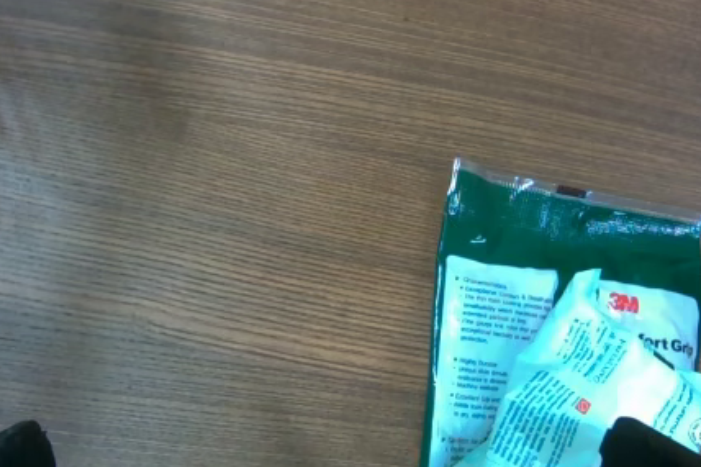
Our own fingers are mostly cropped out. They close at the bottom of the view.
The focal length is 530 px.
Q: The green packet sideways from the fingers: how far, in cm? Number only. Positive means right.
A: +9.6
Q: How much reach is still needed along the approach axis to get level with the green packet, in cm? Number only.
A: 16.0
